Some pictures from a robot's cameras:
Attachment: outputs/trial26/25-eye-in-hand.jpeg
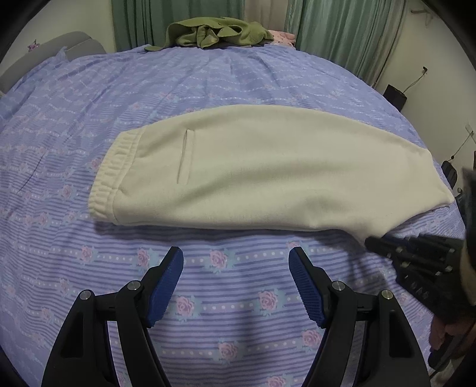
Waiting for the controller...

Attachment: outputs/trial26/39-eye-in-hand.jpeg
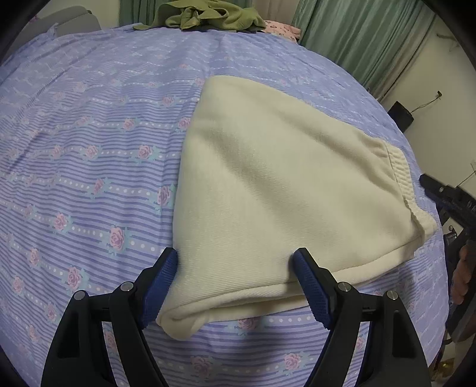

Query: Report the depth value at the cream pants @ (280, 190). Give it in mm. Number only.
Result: 135
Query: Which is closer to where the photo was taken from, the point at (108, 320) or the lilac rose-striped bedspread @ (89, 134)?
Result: point at (108, 320)
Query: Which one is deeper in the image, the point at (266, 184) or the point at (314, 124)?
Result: point at (314, 124)
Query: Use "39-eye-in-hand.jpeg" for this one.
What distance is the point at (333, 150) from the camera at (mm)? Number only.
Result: 176
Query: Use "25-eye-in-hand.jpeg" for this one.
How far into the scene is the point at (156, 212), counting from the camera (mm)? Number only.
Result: 169
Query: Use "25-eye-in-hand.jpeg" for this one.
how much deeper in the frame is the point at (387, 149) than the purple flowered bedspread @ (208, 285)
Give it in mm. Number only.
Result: 134
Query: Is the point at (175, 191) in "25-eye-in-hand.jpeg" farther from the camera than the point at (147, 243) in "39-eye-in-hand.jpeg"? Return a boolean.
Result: True
